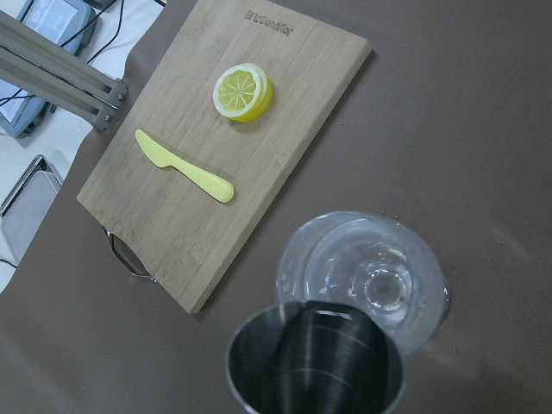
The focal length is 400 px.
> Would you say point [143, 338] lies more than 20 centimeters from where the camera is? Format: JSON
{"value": true}
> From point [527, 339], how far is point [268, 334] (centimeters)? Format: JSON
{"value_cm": 22.7}
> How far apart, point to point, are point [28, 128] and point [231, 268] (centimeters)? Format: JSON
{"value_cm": 61.8}
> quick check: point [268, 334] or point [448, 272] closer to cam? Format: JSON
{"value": "point [268, 334]"}
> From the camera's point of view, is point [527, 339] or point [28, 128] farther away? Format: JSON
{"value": "point [28, 128]"}
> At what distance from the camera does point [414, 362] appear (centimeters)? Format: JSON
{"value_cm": 33.1}
